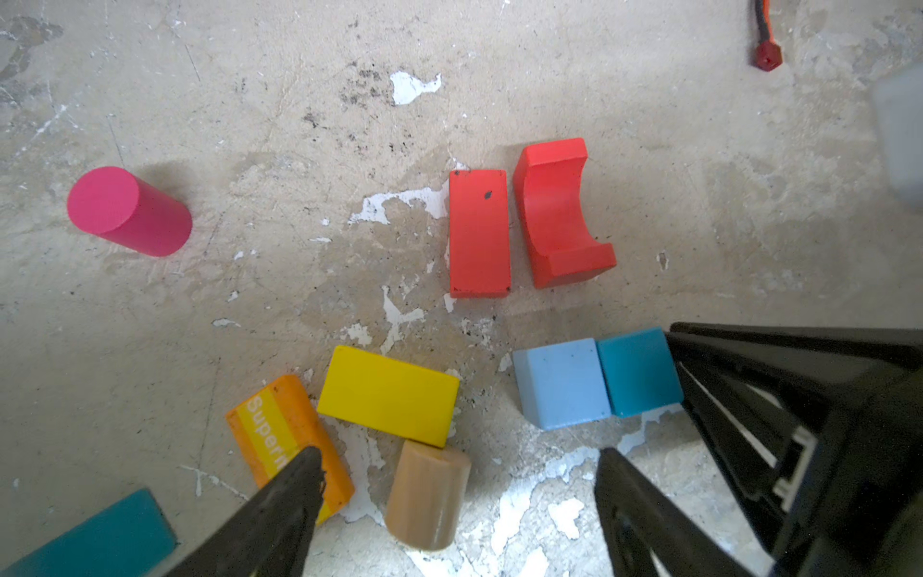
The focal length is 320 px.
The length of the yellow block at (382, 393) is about 57 millimeters.
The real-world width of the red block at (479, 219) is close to 29 millimeters.
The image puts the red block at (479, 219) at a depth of 160 millimeters.
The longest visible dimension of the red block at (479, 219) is 60 millimeters.
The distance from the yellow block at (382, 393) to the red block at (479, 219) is 88 millimeters.
